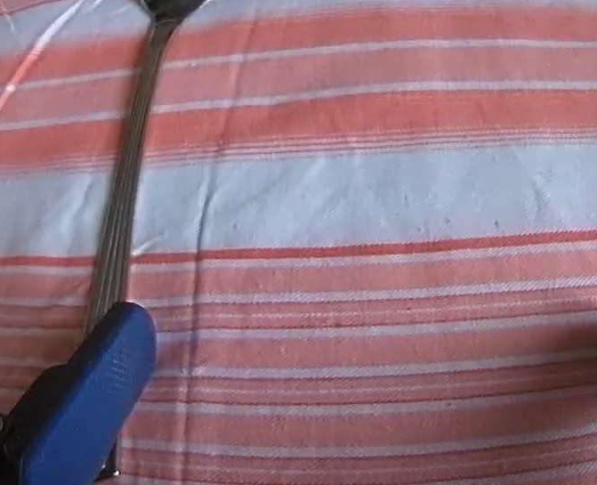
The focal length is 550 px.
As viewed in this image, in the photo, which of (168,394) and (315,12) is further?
(315,12)

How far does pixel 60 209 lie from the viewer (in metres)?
0.140

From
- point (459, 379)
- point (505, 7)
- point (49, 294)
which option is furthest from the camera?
point (505, 7)

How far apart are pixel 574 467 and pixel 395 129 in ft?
0.299

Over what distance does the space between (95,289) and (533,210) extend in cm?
10.6

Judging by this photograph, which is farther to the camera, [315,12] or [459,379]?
[315,12]

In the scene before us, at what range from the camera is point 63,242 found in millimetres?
136

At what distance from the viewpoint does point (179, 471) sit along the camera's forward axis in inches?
4.16

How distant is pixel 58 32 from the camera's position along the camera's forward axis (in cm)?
17.6

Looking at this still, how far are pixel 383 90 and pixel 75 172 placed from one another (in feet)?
0.291

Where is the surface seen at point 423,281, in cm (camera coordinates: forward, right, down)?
(11.7, 2.7, 0.9)

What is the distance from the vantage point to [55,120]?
0.511 feet

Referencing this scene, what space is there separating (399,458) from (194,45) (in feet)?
0.424

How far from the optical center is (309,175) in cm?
13.3

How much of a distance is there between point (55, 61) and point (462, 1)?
137 millimetres

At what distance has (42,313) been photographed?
0.127 metres

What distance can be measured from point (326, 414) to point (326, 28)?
0.109m

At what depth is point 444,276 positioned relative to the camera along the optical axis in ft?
0.383

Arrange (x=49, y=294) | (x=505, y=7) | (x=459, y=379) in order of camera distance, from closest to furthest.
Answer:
1. (x=459, y=379)
2. (x=49, y=294)
3. (x=505, y=7)

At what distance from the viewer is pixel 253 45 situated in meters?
0.157

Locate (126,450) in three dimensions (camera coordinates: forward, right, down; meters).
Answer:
(0.109, -0.038, 0.045)

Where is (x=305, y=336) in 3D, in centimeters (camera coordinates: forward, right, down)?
(11.6, 0.1, 2.0)

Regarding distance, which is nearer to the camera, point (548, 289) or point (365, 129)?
point (548, 289)
